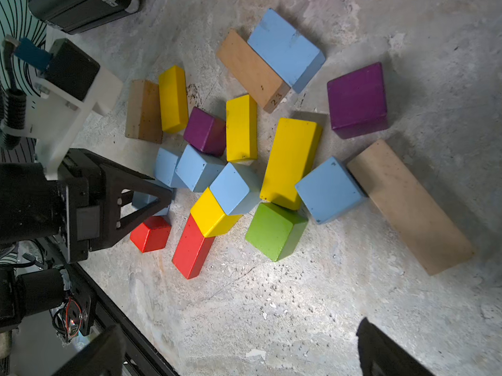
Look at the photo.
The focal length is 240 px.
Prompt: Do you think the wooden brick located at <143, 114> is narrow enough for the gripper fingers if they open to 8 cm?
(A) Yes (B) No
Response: A

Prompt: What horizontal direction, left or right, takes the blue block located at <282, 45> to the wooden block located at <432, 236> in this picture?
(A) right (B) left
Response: A

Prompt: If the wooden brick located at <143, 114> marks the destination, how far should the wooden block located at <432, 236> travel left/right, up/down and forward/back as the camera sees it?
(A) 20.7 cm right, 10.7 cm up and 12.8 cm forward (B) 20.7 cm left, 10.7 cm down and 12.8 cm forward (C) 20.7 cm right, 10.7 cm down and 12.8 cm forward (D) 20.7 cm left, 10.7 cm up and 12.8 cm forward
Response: D

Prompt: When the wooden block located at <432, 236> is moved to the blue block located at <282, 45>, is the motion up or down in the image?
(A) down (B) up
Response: B

